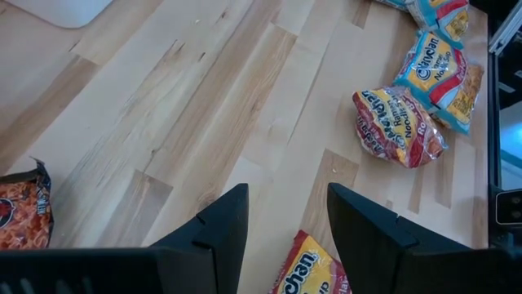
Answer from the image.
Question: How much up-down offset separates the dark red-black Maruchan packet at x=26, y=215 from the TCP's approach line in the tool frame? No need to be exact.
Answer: The vertical component of the dark red-black Maruchan packet at x=26, y=215's offset from the gripper axis, in the wrist image, is 51 millimeters down.

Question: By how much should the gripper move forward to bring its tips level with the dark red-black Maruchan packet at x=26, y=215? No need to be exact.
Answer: The gripper's remaining advance to be level with the dark red-black Maruchan packet at x=26, y=215 is 61 millimeters.

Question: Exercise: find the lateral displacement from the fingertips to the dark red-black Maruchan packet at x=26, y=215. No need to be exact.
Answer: The left-right offset of the dark red-black Maruchan packet at x=26, y=215 with respect to the end effector is 178 millimeters to the left.

